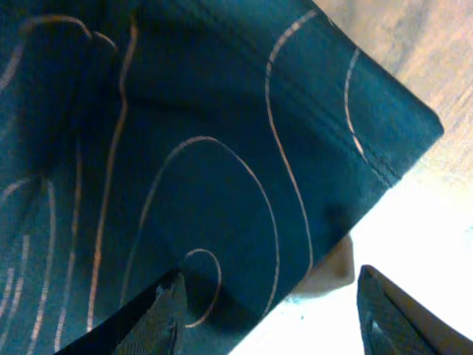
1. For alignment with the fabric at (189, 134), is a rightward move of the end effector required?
No
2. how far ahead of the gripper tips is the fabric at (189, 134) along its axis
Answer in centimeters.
About 1.3 centimeters, forward only.
